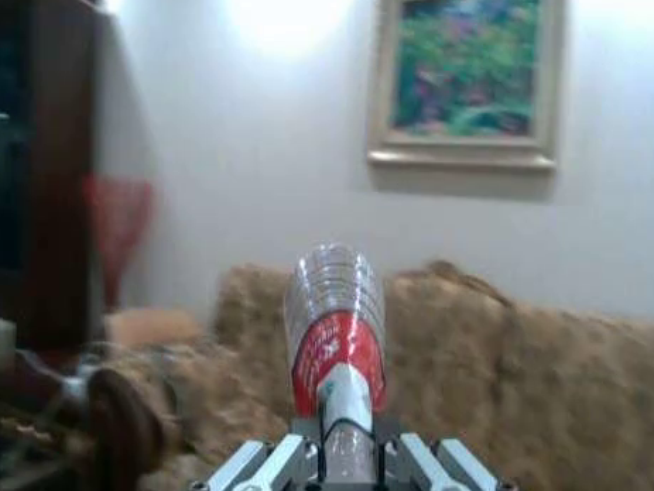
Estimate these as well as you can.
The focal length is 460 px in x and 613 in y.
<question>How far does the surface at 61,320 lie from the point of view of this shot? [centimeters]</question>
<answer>271.0 cm</answer>
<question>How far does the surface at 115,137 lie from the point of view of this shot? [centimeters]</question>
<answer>279.2 cm</answer>
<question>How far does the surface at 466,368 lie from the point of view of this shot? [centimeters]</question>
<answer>172.2 cm</answer>
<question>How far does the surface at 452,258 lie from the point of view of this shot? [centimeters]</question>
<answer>206.2 cm</answer>
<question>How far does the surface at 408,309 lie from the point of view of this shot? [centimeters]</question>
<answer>184.0 cm</answer>
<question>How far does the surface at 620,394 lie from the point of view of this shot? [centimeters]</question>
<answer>151.1 cm</answer>
